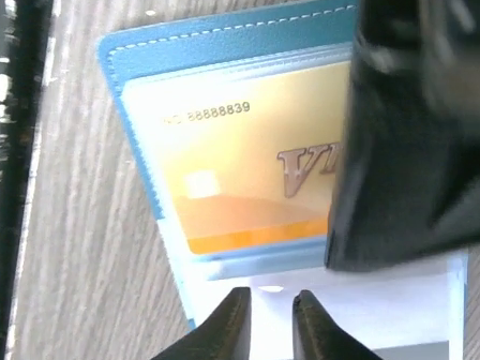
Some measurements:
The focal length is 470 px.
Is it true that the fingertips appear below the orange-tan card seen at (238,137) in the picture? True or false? true
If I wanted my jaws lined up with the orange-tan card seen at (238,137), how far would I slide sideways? left: 0.8 centimetres
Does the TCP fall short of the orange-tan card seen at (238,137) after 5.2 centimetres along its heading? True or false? false
